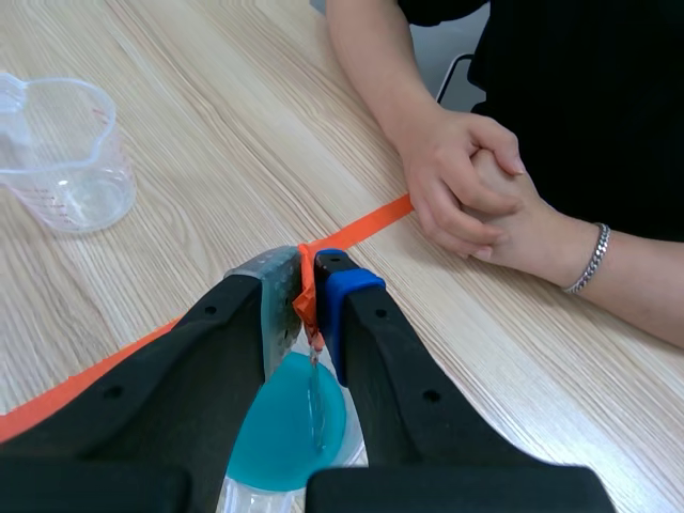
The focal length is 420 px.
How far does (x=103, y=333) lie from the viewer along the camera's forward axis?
295 millimetres

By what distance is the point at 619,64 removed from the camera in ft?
1.334

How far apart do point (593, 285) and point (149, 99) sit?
455 millimetres

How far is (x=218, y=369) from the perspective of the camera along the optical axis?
0.272ft

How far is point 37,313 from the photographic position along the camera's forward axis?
29.6 cm

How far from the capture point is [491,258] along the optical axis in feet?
1.137

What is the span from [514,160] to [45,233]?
38.1 centimetres

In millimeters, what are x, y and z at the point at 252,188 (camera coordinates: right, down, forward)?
(-88, -61, 386)

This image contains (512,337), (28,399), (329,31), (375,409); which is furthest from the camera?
(329,31)

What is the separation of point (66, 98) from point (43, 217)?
91 millimetres

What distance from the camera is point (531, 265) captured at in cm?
34.2

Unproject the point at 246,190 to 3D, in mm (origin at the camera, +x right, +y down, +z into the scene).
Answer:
(-93, -58, 383)

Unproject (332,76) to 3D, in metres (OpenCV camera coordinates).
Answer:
(-0.018, -0.210, 0.492)

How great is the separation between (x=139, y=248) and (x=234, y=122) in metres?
0.169

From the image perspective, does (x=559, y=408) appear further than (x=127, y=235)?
No

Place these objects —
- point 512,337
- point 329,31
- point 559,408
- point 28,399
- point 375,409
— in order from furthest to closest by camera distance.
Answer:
point 329,31, point 512,337, point 559,408, point 28,399, point 375,409

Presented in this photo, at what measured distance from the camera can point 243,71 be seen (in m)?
0.476

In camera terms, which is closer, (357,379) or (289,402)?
(357,379)

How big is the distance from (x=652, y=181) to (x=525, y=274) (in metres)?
0.214

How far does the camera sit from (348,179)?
1.338ft

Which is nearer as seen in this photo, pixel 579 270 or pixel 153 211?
pixel 579 270

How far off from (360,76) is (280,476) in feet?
1.277

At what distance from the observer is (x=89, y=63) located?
447 millimetres
